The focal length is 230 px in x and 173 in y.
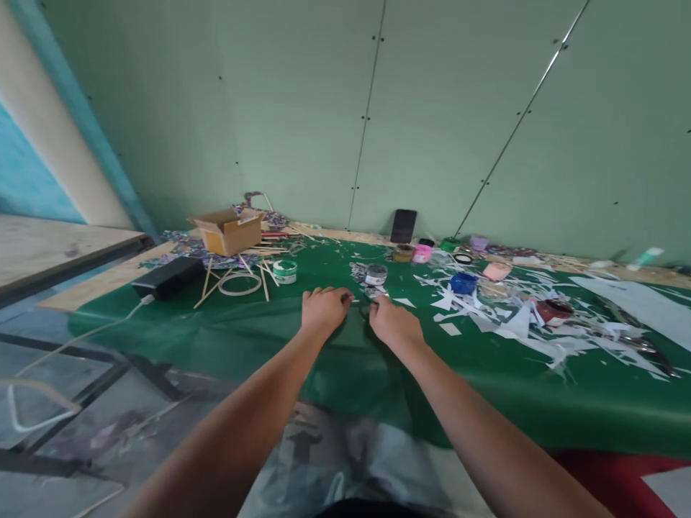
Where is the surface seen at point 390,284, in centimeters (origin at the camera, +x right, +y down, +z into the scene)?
(11.2, 8.5, 58.4)

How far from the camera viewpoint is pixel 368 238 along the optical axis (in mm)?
832

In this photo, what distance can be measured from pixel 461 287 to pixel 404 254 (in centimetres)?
19.0

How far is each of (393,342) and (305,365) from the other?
13.4cm

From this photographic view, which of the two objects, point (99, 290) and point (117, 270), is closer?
point (99, 290)

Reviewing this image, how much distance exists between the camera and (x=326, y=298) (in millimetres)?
414

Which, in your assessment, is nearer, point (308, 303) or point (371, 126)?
point (308, 303)

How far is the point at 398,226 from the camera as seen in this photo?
0.831m

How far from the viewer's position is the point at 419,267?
2.242ft

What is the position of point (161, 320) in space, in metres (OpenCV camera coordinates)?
(-0.315, 0.141, 0.387)

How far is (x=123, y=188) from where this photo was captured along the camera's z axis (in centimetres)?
83.8

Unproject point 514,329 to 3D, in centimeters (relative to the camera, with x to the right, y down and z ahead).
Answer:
(33.1, 18.5, 46.2)

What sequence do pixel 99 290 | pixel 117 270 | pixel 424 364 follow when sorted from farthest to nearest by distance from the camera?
pixel 117 270 > pixel 99 290 > pixel 424 364

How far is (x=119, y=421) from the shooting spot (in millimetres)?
772

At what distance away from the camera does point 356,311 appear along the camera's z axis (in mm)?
500

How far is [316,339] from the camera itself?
13.15 inches

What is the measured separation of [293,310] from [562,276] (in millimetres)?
829

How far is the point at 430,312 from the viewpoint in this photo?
0.492 meters

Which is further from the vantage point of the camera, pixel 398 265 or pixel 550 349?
pixel 398 265

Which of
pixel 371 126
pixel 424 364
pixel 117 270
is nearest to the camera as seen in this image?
pixel 424 364

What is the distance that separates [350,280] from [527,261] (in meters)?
0.636

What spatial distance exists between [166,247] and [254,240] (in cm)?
24.4

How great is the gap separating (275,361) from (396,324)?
187 mm
